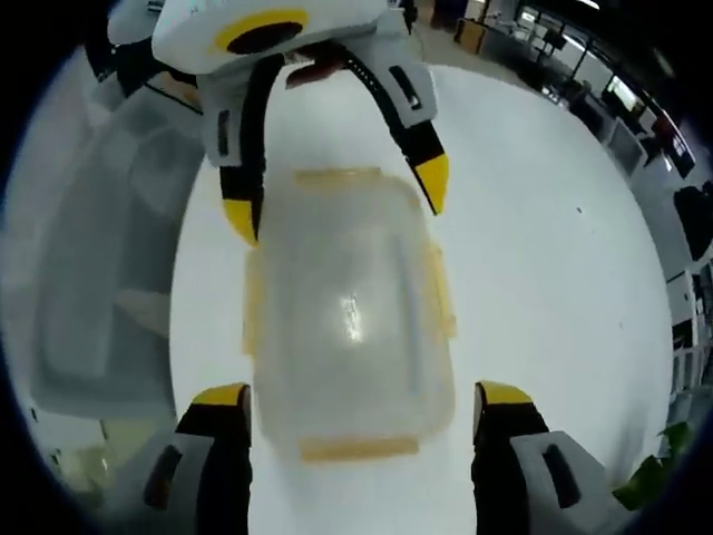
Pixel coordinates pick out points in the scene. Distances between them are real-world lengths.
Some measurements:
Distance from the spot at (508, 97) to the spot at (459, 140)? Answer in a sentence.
A straight line from the spot at (459, 140) to the spot at (508, 97) would be 0.367 metres long.

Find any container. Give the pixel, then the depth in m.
(347, 313), 0.191 metres

